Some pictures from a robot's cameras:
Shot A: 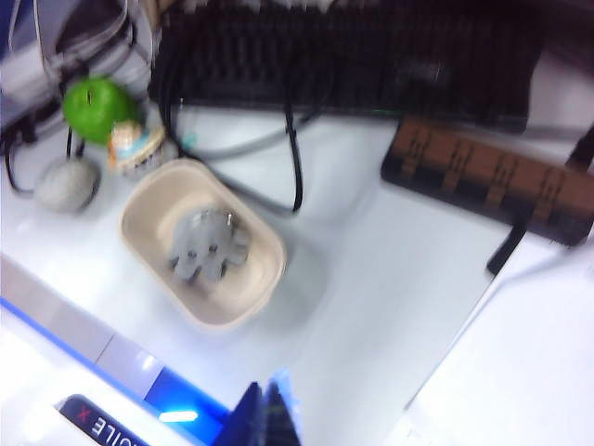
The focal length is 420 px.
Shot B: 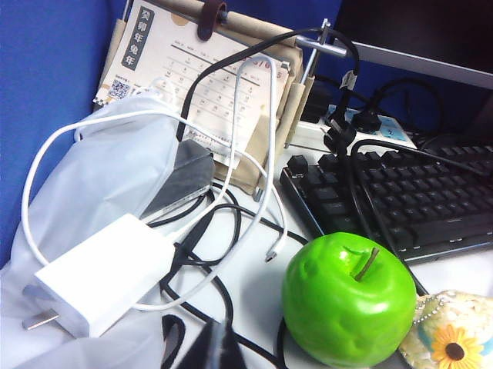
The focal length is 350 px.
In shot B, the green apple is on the right.
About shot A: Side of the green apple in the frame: left.
